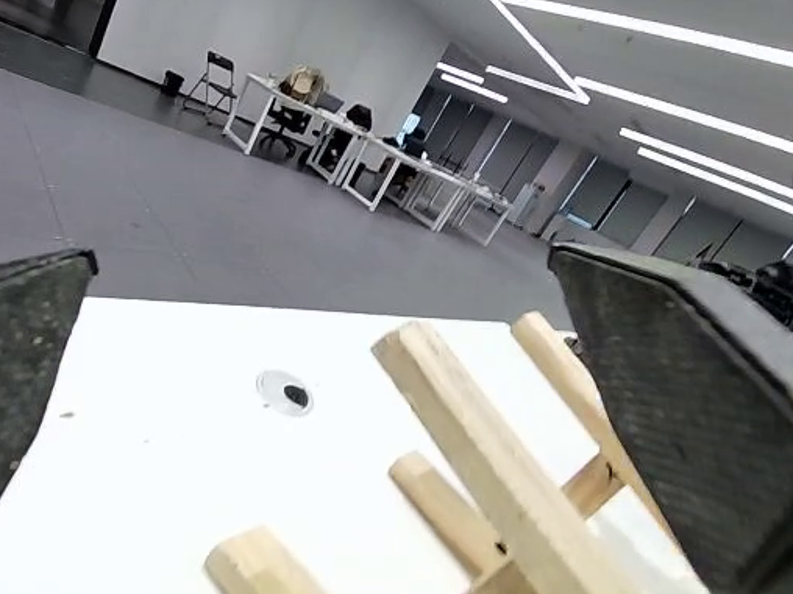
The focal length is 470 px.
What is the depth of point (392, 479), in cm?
40.8
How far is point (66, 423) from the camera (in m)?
0.31
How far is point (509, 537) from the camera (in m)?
0.15
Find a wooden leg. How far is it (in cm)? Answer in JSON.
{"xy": [562, 558], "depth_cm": 14.6}
